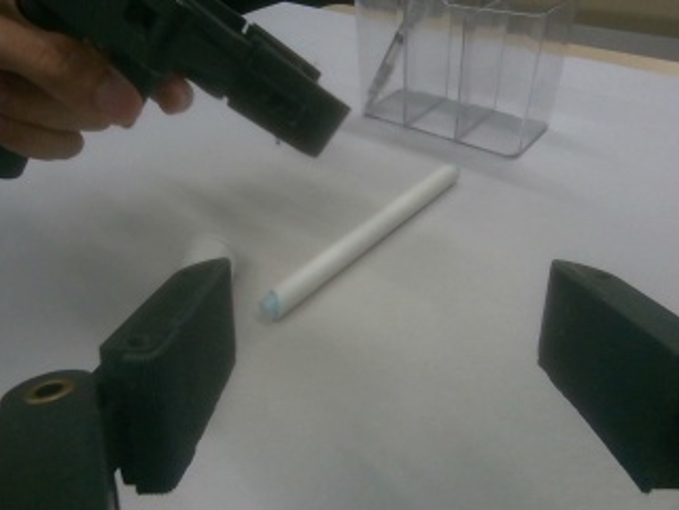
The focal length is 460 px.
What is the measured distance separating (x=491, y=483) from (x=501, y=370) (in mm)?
45

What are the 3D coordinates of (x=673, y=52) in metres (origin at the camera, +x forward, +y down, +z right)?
(1.388, -0.621, 1.024)

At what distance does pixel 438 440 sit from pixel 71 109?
0.190 metres

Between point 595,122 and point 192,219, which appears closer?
point 192,219

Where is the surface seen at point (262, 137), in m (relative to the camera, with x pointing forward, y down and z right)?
(0.343, -0.087, -0.057)

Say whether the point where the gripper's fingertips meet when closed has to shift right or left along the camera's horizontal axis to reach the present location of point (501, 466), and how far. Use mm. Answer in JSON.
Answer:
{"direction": "right", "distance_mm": 45}

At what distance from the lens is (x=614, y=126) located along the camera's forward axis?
1.048 ft

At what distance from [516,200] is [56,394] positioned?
0.250 meters

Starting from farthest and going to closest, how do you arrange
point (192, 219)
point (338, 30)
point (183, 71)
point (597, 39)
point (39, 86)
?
point (597, 39) > point (338, 30) > point (192, 219) > point (39, 86) > point (183, 71)

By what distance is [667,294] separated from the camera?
0.204m

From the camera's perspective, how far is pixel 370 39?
0.312 m

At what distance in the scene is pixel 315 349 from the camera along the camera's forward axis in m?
0.197

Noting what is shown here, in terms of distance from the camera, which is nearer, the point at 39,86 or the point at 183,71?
the point at 183,71

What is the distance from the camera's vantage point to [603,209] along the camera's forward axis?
252mm

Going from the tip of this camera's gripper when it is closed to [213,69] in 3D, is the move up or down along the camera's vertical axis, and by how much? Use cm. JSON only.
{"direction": "up", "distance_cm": 6.7}

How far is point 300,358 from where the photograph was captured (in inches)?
7.64

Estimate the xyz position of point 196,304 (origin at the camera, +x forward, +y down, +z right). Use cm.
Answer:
(7.9, 0.9, -2.4)

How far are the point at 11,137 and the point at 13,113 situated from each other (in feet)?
0.035

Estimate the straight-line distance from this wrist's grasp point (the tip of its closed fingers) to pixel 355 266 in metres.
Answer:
0.120

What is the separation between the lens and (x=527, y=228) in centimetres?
24.5

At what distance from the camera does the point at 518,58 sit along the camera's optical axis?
255 mm

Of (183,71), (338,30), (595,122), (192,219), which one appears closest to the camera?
(183,71)

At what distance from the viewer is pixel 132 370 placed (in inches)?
2.53

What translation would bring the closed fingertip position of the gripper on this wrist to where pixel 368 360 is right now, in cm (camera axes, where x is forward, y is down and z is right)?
(7.8, 3.7, 0.2)

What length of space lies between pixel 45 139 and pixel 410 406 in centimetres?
18.6

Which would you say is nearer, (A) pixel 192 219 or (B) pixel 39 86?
(B) pixel 39 86

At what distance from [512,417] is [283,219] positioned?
0.159 meters
